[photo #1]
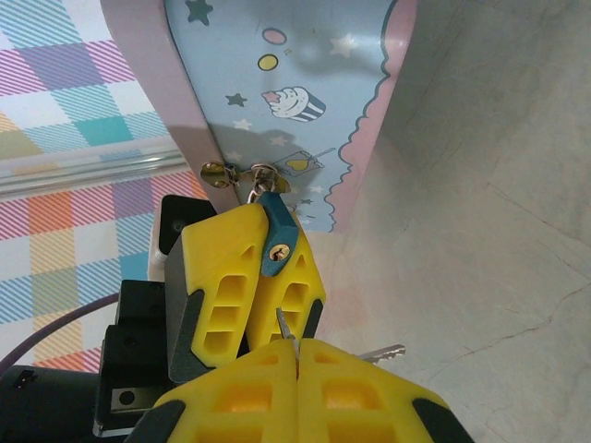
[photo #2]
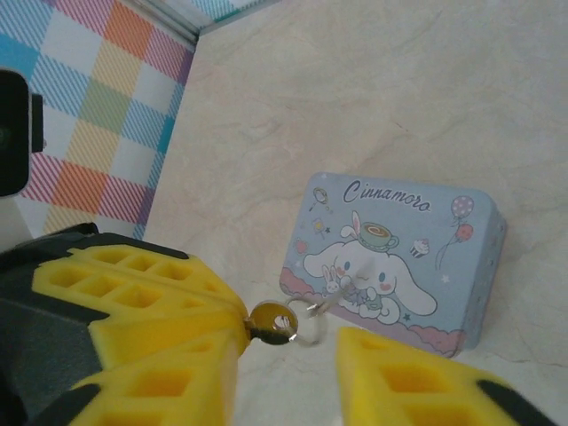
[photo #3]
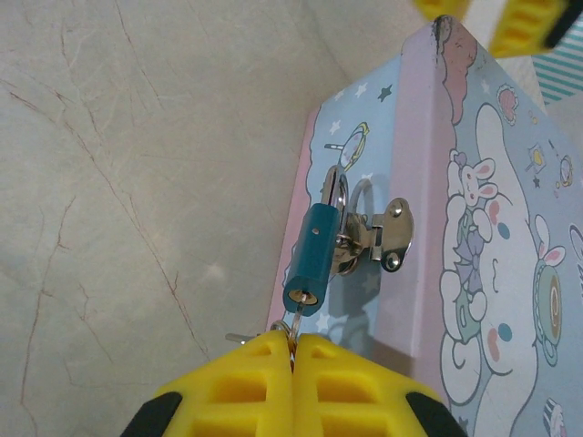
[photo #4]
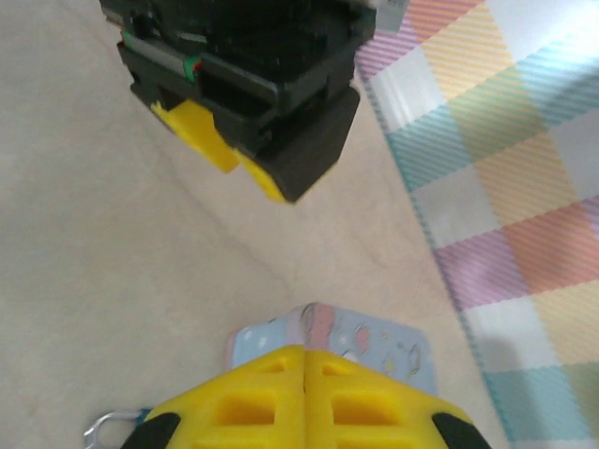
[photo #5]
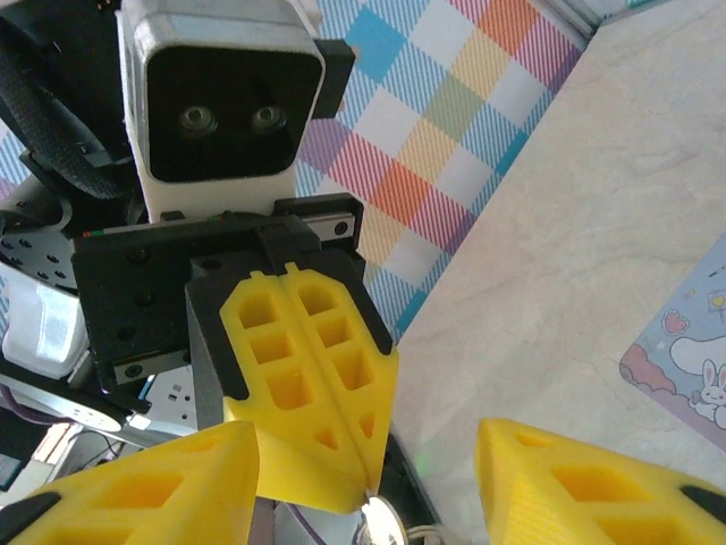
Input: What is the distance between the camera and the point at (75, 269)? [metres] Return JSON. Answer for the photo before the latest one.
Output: {"answer_m": 0.213}
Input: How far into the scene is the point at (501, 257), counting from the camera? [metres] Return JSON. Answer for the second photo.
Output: {"answer_m": 0.301}
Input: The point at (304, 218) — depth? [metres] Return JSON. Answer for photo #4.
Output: {"answer_m": 0.361}
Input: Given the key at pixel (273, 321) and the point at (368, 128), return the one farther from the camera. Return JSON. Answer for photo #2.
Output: {"answer": "point at (368, 128)"}
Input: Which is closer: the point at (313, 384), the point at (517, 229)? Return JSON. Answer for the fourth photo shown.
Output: {"answer": "point at (313, 384)"}
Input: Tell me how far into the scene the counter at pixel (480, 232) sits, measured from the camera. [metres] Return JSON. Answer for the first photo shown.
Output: {"answer_m": 0.168}
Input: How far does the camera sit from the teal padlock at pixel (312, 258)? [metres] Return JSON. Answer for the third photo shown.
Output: {"answer_m": 0.089}
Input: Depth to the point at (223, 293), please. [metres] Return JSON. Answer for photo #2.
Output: {"answer_m": 0.108}
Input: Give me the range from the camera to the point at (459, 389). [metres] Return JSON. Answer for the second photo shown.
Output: {"answer_m": 0.061}
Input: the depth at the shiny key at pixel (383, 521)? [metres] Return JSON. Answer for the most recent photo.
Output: {"answer_m": 0.534}
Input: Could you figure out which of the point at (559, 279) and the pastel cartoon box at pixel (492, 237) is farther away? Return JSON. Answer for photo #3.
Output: {"answer": "point at (559, 279)"}
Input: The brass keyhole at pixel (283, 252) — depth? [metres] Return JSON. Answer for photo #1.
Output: {"answer_m": 0.137}
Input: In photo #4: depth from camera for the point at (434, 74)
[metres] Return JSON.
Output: {"answer_m": 0.523}
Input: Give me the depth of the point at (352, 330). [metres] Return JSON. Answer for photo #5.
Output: {"answer_m": 0.127}
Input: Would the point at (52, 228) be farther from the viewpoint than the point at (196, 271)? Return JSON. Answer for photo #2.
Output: {"answer": true}
